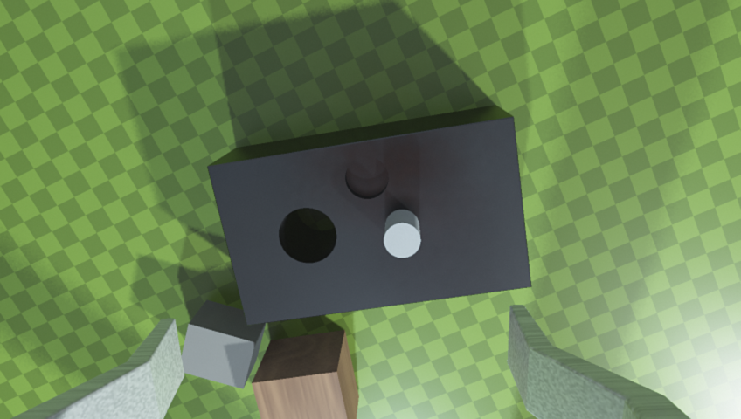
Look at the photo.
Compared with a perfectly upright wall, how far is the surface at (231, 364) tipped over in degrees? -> 90
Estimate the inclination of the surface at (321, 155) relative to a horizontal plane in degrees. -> 0
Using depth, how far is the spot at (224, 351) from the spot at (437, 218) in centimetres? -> 14.3
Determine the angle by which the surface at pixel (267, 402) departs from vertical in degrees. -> 90
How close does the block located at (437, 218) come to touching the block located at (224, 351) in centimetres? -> 2.0
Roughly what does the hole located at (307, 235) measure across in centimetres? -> 2.8
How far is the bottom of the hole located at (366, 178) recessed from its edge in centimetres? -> 0.5
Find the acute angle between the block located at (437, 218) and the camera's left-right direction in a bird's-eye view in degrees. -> 10
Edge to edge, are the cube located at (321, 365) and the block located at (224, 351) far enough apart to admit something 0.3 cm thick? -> yes
